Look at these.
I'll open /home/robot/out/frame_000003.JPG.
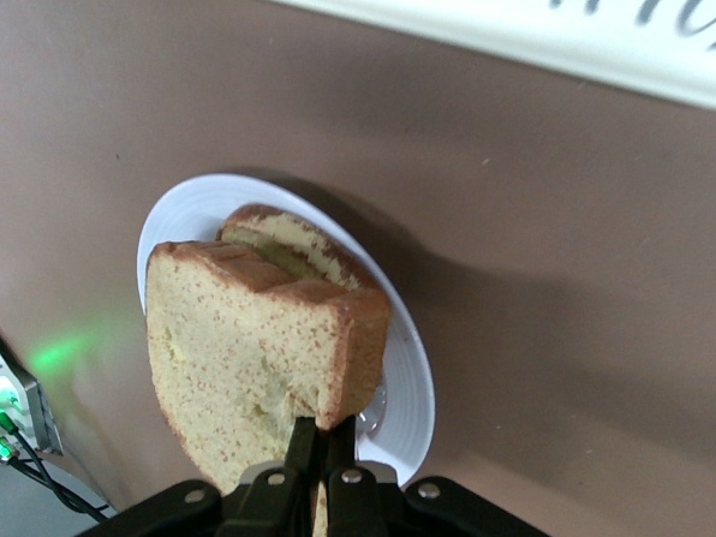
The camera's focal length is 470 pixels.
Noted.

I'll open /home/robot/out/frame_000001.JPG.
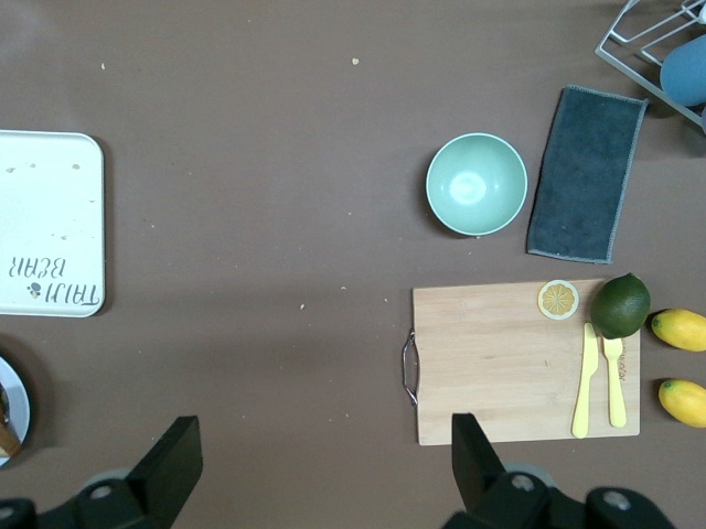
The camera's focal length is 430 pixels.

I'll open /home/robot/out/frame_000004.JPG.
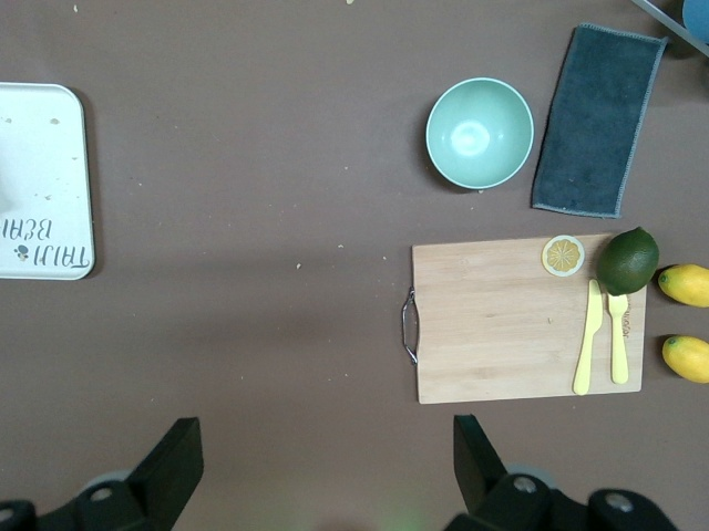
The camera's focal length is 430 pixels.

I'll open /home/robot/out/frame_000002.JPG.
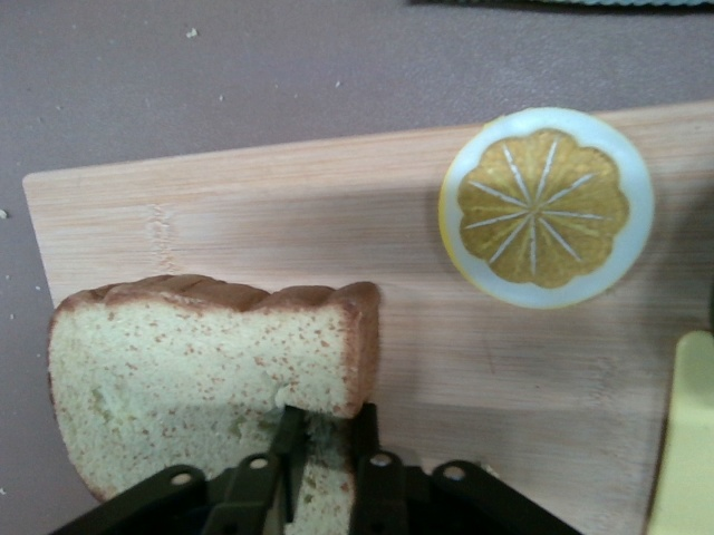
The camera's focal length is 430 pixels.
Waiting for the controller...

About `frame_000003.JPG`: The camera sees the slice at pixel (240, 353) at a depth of 0.175 m.
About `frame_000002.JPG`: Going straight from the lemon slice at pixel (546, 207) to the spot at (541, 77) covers 0.042 m.
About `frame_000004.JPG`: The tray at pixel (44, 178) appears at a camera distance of 0.591 m.
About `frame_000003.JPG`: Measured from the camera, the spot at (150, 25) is 0.269 m away.
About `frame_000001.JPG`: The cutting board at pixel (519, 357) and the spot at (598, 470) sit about 0.222 m from each other.
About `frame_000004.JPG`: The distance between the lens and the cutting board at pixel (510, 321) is 0.608 m.
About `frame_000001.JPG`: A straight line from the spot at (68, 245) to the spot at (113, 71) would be 0.259 m long.
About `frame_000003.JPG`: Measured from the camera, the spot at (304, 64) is 0.228 m away.
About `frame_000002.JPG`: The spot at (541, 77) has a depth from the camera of 0.131 m.
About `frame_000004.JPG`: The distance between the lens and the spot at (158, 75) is 0.569 m.
